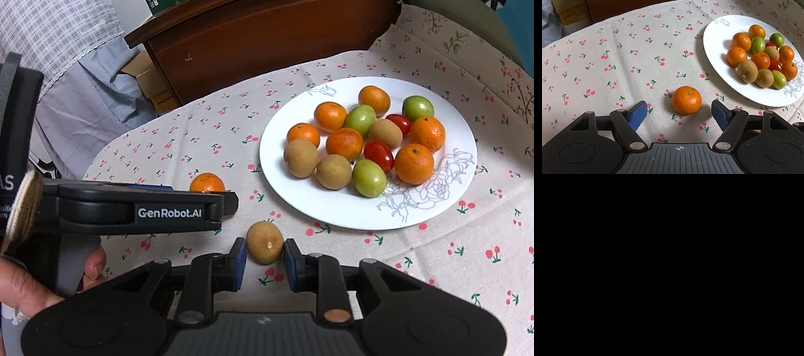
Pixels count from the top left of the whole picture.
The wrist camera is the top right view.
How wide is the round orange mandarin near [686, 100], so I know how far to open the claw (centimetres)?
about 3.3 cm
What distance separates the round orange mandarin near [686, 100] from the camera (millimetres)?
about 149 mm
